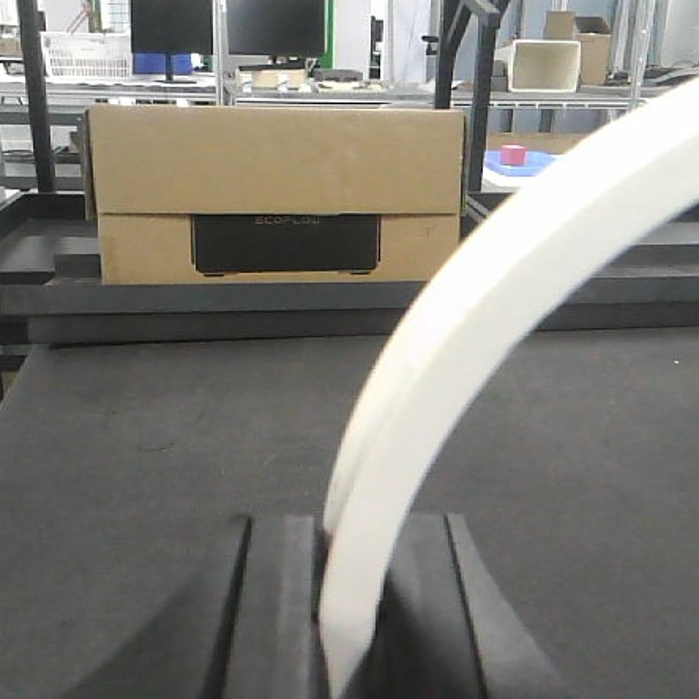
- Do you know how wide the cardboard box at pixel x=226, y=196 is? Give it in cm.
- 20.5 cm
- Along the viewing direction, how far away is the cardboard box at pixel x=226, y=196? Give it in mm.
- 930 mm
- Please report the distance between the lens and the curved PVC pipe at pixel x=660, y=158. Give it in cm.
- 7.4 cm
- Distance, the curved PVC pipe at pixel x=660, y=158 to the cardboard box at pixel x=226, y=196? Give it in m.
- 0.885 m
